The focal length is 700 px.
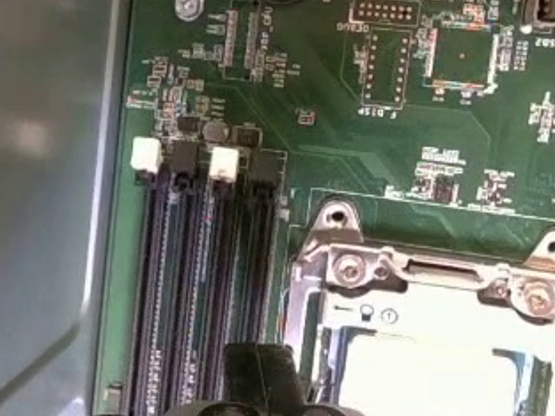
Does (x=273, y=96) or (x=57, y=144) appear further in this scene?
(x=273, y=96)

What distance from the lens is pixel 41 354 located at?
0.172m

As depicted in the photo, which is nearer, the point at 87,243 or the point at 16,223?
the point at 16,223

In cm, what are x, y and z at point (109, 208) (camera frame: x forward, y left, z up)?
(19.4, 4.7, 0.0)

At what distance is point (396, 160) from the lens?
18.5cm

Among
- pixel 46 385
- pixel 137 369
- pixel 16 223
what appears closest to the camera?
pixel 16 223

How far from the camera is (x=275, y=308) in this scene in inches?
7.65

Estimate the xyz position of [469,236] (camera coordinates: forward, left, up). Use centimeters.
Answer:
(18.6, -4.9, -0.7)

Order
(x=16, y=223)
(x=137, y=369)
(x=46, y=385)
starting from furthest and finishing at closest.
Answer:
1. (x=137, y=369)
2. (x=46, y=385)
3. (x=16, y=223)

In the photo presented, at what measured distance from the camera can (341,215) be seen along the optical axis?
0.623 feet

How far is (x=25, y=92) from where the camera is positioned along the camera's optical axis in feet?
0.459

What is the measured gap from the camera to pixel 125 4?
0.602 feet

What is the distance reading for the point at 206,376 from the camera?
200 millimetres

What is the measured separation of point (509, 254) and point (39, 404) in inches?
4.94

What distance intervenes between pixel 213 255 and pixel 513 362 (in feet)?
0.266

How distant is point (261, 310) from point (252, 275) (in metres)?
0.010

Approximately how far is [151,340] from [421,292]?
0.076m

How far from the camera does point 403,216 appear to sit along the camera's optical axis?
0.615 feet

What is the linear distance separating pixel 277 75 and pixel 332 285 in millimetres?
57

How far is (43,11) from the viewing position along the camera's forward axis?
14.2cm

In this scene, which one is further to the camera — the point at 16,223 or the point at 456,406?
the point at 456,406

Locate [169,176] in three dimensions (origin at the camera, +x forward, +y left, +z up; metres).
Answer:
(0.183, 0.029, 0.008)
